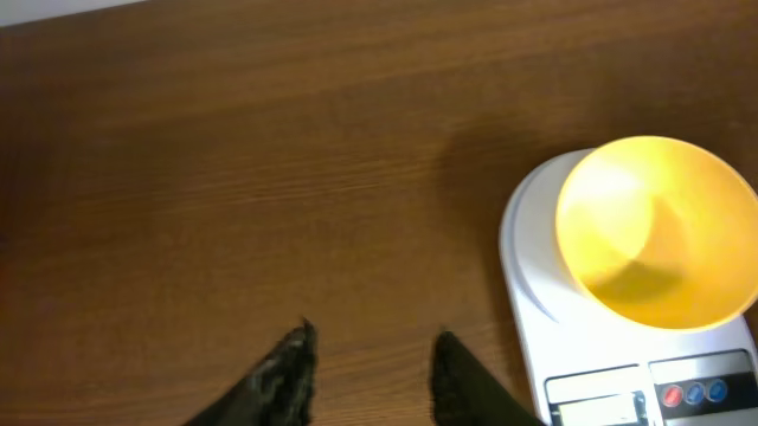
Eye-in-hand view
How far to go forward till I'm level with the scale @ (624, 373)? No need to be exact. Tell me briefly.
It's 12 centimeters.
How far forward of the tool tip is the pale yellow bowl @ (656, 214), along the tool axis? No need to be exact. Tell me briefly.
17 centimeters forward.
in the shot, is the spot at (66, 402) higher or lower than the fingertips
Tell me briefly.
In the shot, the spot at (66, 402) appears lower than the fingertips.
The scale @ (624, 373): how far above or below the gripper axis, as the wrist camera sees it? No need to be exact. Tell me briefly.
The scale @ (624, 373) is 15 centimeters down.
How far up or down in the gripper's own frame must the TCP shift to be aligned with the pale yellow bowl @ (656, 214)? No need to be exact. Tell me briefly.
It's 5 centimeters down in the gripper's frame.
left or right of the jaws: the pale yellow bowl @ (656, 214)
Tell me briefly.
Looks like right.
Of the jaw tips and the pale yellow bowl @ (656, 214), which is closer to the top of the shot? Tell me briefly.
The pale yellow bowl @ (656, 214) is closer to the top edge than the jaw tips.
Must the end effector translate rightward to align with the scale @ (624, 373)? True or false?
true
